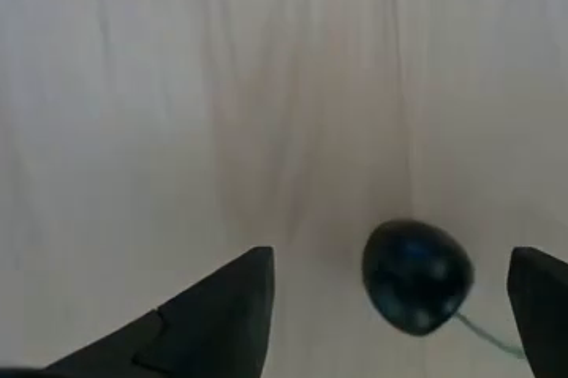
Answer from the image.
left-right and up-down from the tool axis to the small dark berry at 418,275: right by 8 millimetres, down by 0 millimetres
